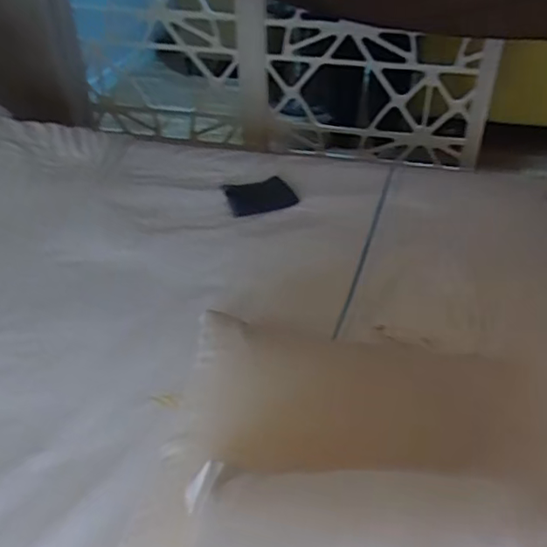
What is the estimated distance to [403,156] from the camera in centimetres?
242.3

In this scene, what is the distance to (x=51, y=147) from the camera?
1.475 metres

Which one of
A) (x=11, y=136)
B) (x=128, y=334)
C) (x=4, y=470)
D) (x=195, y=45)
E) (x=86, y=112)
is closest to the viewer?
(x=4, y=470)

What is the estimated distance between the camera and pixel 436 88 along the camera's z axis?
218.3 centimetres

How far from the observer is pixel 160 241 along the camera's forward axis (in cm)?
112.2

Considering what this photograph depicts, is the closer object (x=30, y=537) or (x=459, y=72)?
(x=30, y=537)

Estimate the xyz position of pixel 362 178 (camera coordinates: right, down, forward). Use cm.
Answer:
(21.4, -22.9, 136.4)

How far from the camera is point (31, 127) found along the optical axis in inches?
57.17

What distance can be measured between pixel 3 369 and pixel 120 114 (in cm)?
160.4

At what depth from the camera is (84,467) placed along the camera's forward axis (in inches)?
29.18

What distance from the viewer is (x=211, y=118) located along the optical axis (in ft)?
7.221

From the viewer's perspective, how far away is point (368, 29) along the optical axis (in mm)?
1833

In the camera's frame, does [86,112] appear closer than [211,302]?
No

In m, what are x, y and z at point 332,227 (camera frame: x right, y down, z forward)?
(0.129, -0.100, 1.238)

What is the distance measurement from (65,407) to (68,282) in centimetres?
27.4

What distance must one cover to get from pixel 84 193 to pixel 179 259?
296mm

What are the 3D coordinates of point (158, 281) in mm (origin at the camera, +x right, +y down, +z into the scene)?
(-205, 15, 1007)

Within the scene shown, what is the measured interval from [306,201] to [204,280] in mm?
343

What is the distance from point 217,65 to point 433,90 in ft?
2.796

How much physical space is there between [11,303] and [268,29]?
1323 millimetres

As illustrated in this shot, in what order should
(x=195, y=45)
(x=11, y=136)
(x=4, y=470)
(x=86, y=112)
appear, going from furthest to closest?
(x=86, y=112) > (x=195, y=45) > (x=11, y=136) > (x=4, y=470)

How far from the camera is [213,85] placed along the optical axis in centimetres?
242.8

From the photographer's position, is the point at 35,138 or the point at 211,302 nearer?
the point at 211,302
